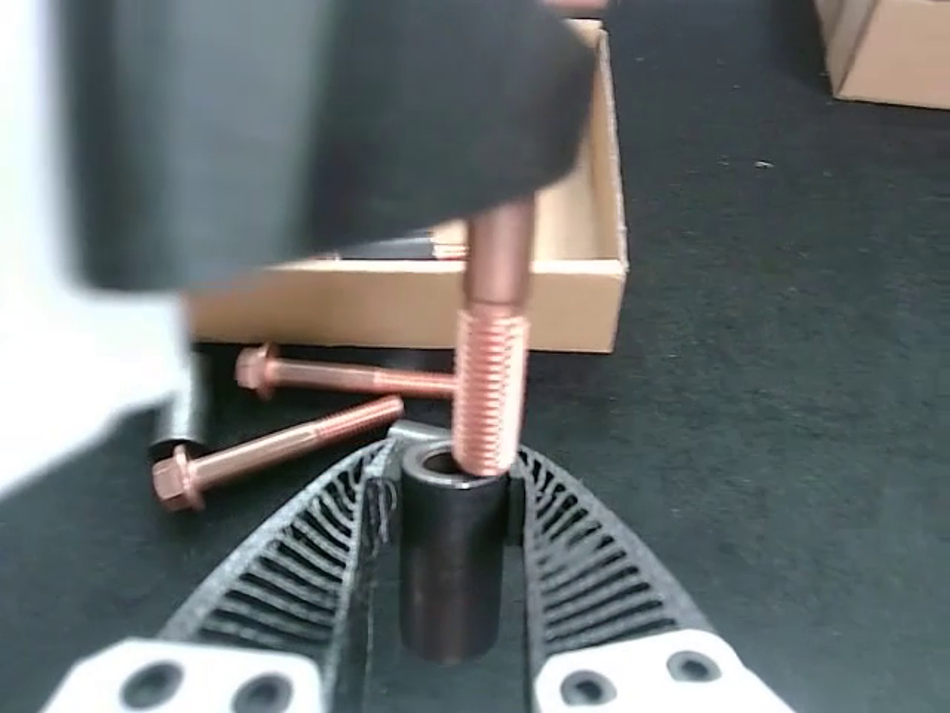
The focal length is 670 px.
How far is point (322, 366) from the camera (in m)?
0.227
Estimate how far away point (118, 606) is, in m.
0.188
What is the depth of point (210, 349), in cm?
24.4
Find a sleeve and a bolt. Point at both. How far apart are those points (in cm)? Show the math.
Sleeve: at (450, 572), depth ≈ 12.0 cm
Bolt: at (489, 389), depth ≈ 11.2 cm
Gap across the image ≈ 3.4 cm
Depth gap = 12.0 − 11.2 = 0.8 cm
Distance = √(gap across the image² + depth gap²) = √(3.4² + 0.8²) = 3.5 cm
